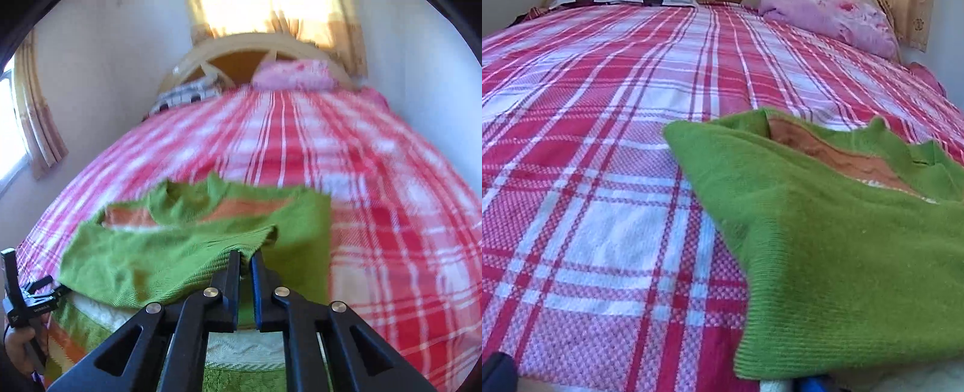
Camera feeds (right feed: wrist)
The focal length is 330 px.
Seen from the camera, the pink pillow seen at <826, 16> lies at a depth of 107.6 centimeters.
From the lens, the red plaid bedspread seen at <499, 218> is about 13.5 centimeters away.
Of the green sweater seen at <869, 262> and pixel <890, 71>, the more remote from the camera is pixel <890, 71>.
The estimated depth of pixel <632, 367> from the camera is 9.5 centimeters.
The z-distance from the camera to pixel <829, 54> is 68.1 centimeters.
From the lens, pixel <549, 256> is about 12.3 centimeters away.
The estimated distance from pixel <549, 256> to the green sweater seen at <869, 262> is 13.9 centimeters.
